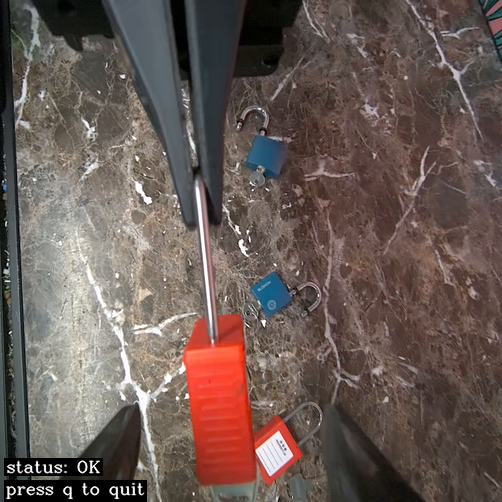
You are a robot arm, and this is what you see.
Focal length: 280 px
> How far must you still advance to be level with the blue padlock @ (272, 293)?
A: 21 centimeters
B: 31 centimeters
A: 21 centimeters
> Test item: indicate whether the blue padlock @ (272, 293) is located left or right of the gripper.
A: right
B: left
A: right
